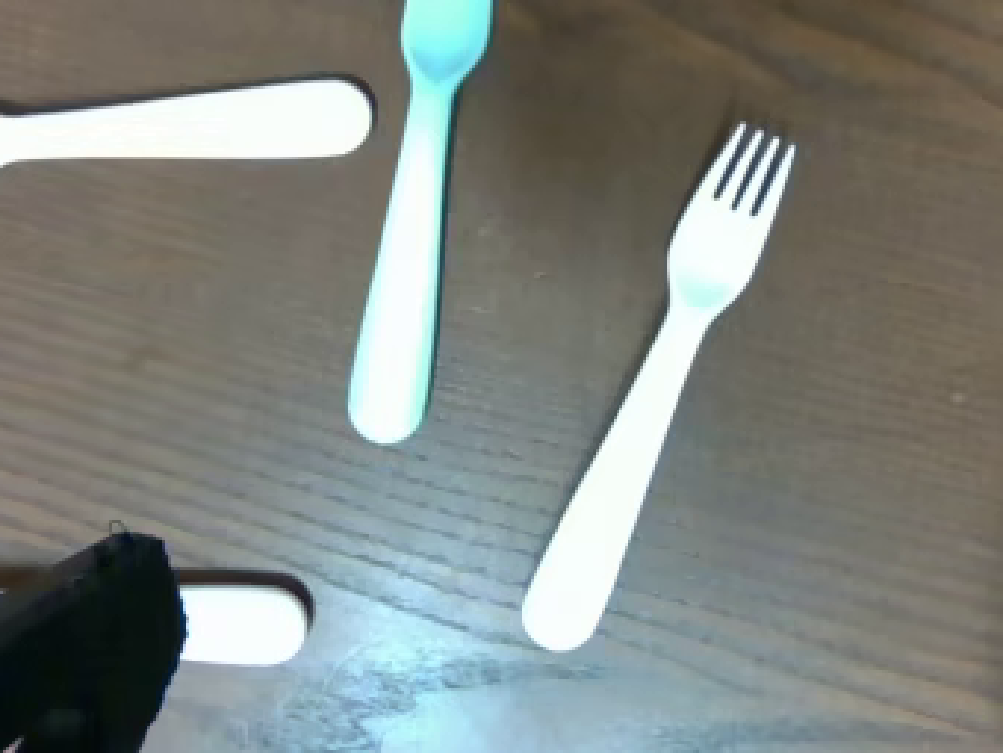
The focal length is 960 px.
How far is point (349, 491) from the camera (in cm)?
28.0
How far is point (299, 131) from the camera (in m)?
0.28
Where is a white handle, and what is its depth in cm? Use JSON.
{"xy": [582, 562], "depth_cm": 28.1}
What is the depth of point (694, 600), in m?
0.28
